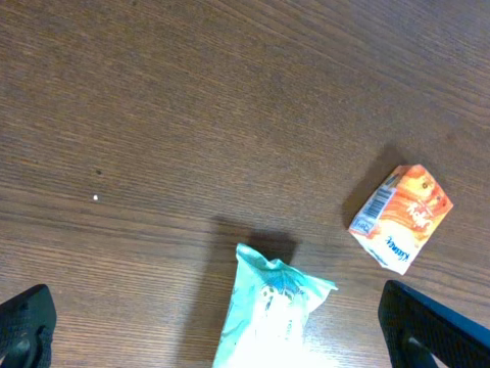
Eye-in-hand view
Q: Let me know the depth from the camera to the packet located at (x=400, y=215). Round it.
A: 0.26 meters
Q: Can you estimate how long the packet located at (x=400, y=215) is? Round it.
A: 0.08 meters
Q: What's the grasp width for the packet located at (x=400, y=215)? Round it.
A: 0.06 meters
